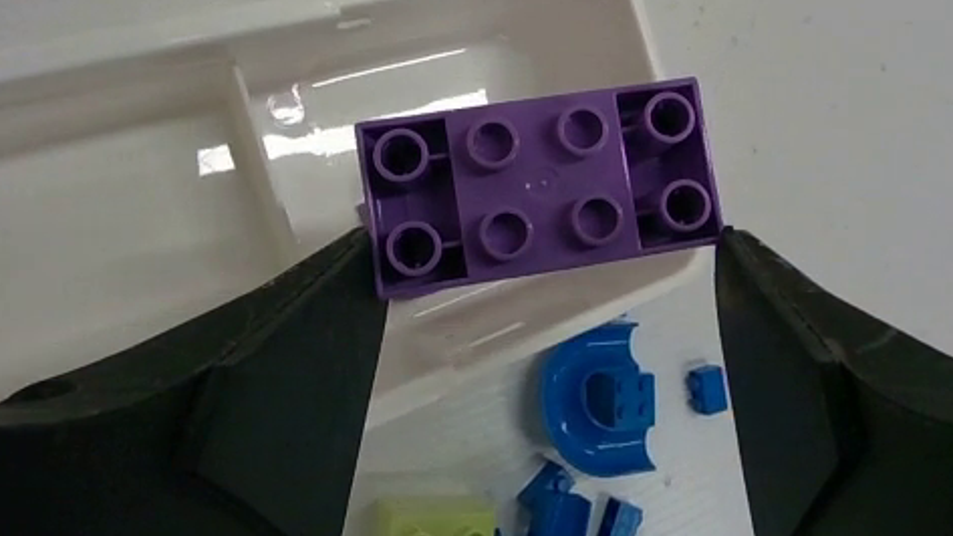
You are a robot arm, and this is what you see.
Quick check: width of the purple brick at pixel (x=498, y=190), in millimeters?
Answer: 30 millimeters.
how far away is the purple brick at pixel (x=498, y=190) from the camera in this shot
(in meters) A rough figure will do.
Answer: 0.14 meters.
